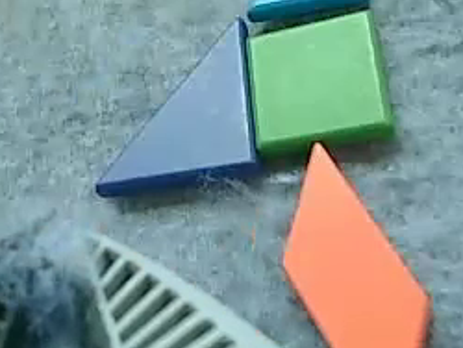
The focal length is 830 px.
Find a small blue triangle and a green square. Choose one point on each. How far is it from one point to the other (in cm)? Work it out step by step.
Small blue triangle: pixel (200, 136), depth ≈ 22.8 cm
Green square: pixel (319, 80), depth ≈ 22.0 cm
Gap in the image plane ≈ 3.4 cm
Depth gap = 22.8 - 22.0 = 0.8 cm
Straight-line distance = sqrt(gap in the image plane^2 + depth gap^2) = sqrt(3.4^2 + 0.8^2) = 3.5 cm
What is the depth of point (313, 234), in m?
0.204
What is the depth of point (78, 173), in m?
0.249
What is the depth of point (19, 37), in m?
0.277
